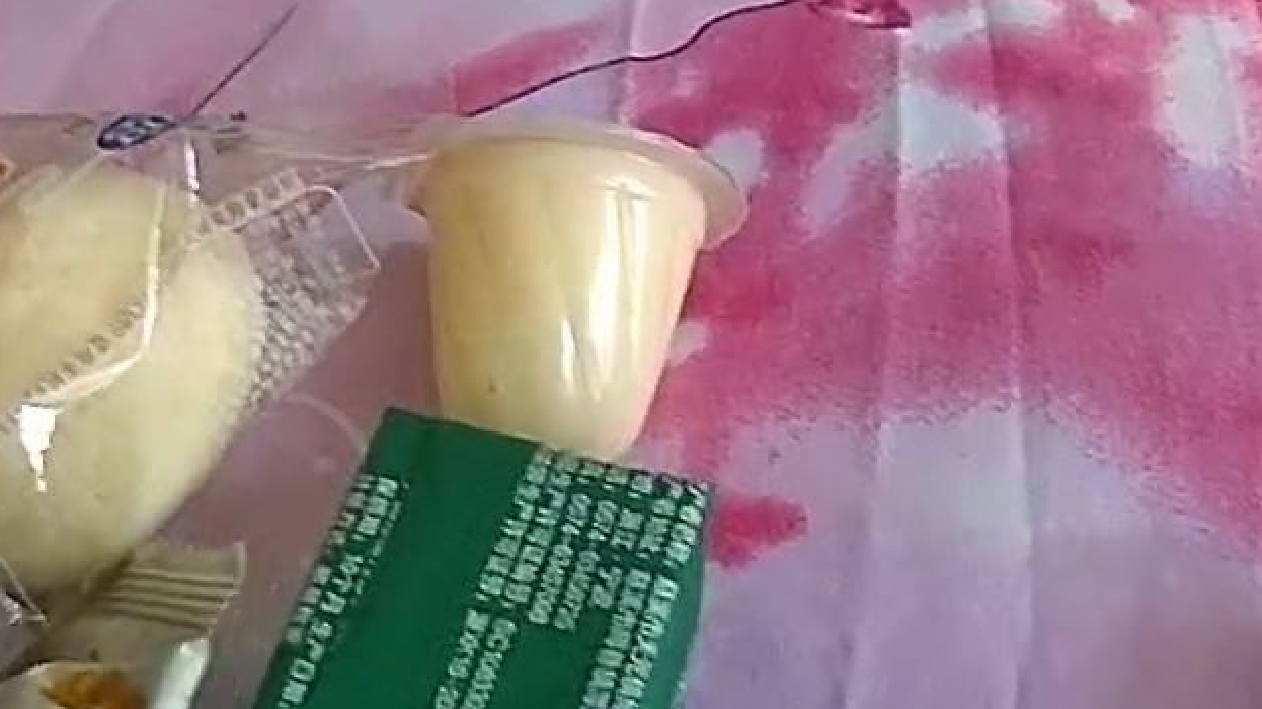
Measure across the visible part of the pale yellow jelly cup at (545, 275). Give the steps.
Real size: about 3.4 cm
Opposite edges: (424, 243), (681, 311)
Size in the image = sqrt((681 - 424)^2 + (311 - 243)^2) = 266 px
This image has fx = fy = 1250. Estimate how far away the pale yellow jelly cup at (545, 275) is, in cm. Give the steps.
Depth = focal length * real size / size in the image = 1250 * 3.4 / 266 = 16.0 cm
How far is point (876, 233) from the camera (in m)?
0.183
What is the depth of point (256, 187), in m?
0.132
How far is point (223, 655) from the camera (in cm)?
14.6
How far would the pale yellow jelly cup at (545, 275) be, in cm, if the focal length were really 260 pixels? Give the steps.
Depth = focal length * real size / size in the image = 260 * 3.4 / 266 = 3.3 cm
